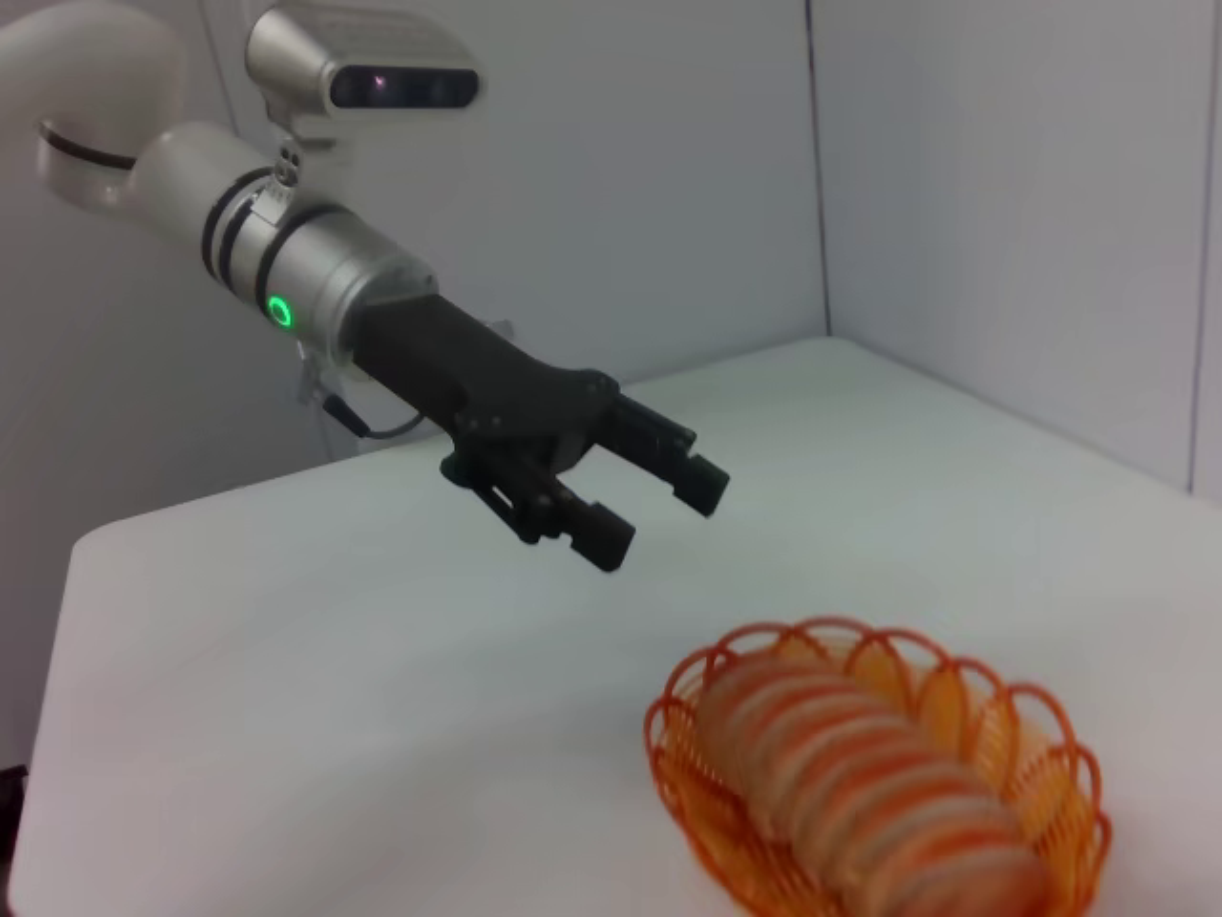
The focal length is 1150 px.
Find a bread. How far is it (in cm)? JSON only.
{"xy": [888, 822], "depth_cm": 34.2}
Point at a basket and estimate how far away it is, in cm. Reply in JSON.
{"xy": [1007, 730], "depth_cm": 39.5}
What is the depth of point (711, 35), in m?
0.842
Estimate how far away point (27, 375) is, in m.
0.848
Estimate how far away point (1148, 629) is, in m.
0.503
